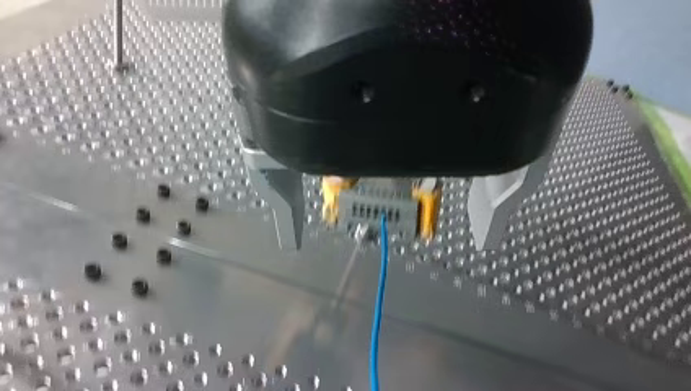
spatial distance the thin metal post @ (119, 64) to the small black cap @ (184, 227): 0.234 metres
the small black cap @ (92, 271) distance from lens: 0.304 metres
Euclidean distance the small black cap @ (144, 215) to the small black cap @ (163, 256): 0.040 metres
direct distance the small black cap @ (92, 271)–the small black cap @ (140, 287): 0.032 metres
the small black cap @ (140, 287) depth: 0.303 metres
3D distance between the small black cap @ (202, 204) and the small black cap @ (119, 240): 0.066 metres
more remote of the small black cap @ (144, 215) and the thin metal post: the thin metal post
